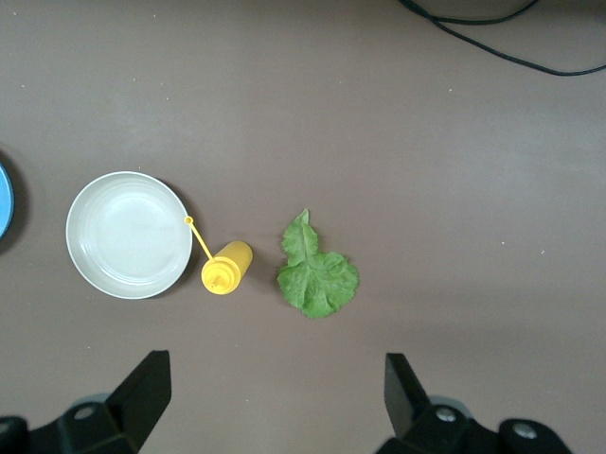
(1) Depth reading at the yellow squeeze bottle at <226, 268>, in cm?
Solution: 42.8 cm
(2) Estimate depth: the green lettuce leaf at <318, 275>. (Unit: cm)
Solution: 56.4 cm
(3) How far from the beige plate at <129, 180> is the blue plate at <5, 199>, in cm?
Solution: 19.9 cm
(4) Estimate the distance between the camera and pixel <54, 72>. (Unit: cm)
Solution: 55.8 cm
(5) What depth would a depth sensor at the camera report for pixel <536, 253>, in cm?
Solution: 56.2 cm
